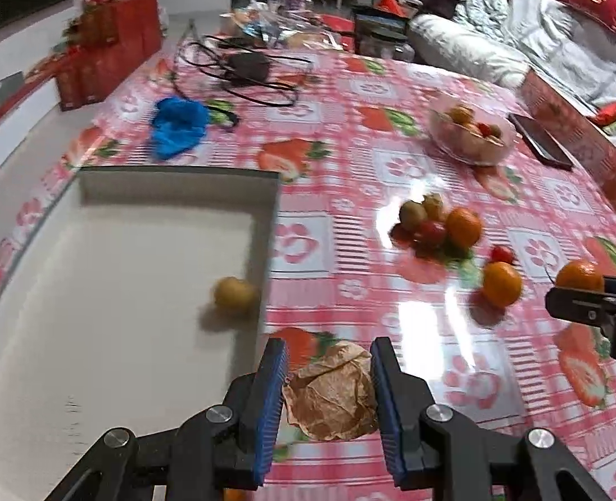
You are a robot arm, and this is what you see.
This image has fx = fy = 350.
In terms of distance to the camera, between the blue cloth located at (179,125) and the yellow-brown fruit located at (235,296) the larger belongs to the blue cloth.
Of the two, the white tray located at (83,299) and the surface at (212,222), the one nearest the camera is the white tray located at (83,299).
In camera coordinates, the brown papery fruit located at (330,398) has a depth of 10 cm.
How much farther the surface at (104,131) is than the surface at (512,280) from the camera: 13 cm.
